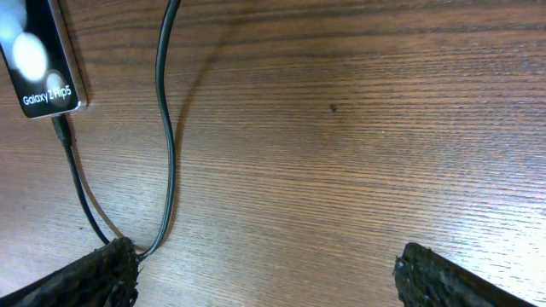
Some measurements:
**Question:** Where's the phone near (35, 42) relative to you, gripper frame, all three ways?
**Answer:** left: 0.175 m; up: 0.061 m; forward: 0.145 m

